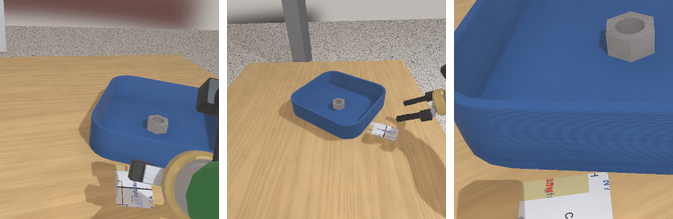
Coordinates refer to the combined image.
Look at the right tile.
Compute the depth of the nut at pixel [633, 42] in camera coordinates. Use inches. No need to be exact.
Roughly 12 in
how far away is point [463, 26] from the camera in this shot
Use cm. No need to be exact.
Roughly 28 cm
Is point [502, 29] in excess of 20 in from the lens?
No
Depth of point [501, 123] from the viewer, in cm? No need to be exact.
Roughly 22 cm
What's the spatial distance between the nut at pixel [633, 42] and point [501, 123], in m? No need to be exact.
Roughly 0.13 m
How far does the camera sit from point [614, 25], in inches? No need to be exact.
Roughly 12 in
